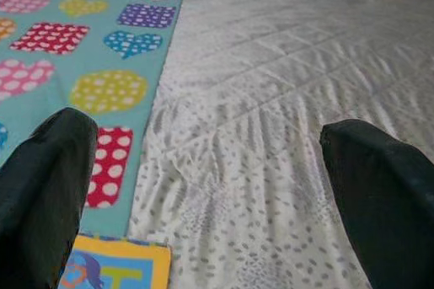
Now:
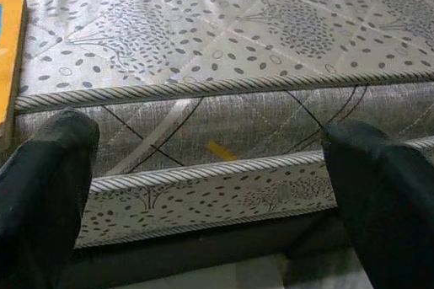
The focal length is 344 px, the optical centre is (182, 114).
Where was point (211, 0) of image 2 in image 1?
[343, 273]
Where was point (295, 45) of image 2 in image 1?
out of view
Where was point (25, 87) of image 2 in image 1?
out of view
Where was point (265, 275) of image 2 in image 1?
out of view
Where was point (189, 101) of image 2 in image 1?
out of view
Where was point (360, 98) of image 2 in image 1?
out of view
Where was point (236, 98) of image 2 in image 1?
out of view
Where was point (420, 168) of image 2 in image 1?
on the gripper
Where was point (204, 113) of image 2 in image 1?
out of view
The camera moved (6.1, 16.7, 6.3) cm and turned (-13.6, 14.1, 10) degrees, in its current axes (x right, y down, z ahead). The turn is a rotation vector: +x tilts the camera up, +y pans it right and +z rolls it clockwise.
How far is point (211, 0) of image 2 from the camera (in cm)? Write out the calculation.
Match in image 1: (343, 273)
Lens distortion: small
Without the rotation = (343, 273) rotated by (13.6, -14.1, -10) degrees = (257, 155)
Parallax in y = 155 − 0 = 155 px
Pixels from centre = 155 − 114 = 41 px
Depth = (focal length × move down − pixels from centre × move ahead) ÷ parallax = (344 × 16.7 − 41 × 6.3) ÷ 155 = (5744.8 − 258.3) ÷ 155 = 5486.5 ÷ 155 = 35.4 cm
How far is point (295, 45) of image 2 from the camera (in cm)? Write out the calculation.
Match in image 1: out of view, so can't triangulate
Depth by eye ≈ 31.6 cm
